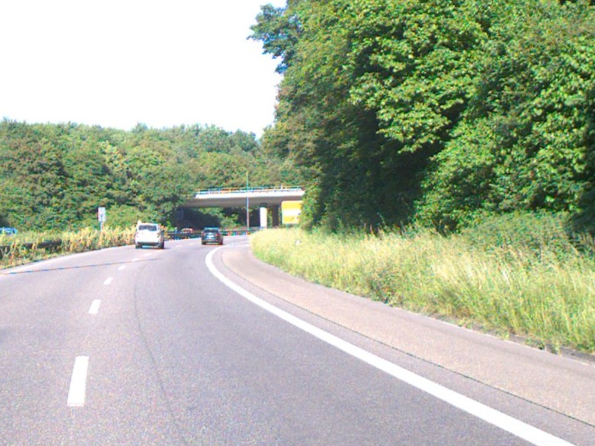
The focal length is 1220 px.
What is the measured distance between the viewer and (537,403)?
1190cm

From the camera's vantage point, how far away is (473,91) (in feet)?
115

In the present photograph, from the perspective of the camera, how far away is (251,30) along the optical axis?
5778 centimetres

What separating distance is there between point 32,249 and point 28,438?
151ft

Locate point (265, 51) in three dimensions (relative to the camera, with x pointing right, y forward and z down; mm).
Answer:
(-1538, 58419, -7794)

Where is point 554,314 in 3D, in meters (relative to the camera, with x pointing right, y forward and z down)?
(3.78, 18.70, 1.30)

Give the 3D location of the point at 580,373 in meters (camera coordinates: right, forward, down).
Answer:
(3.19, 14.39, 1.64)

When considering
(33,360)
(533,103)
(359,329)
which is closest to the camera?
(33,360)

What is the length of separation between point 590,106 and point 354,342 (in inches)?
472

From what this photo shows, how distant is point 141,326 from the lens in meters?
19.5

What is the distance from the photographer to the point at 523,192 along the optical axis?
30.1 meters

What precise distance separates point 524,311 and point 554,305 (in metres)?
1.00

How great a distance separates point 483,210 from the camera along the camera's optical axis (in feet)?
114

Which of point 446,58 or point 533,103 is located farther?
point 446,58

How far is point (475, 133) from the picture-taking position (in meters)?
34.4

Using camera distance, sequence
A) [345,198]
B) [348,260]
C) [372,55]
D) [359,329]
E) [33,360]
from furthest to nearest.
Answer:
[345,198] > [372,55] > [348,260] > [359,329] > [33,360]

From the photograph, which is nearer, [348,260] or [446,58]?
[348,260]

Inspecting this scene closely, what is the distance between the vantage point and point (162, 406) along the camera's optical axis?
10784 mm

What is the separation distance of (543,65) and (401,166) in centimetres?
1626

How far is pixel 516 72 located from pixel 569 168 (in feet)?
15.8

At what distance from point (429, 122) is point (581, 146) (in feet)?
33.6

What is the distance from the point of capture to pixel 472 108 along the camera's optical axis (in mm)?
36935

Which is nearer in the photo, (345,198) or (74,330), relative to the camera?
(74,330)
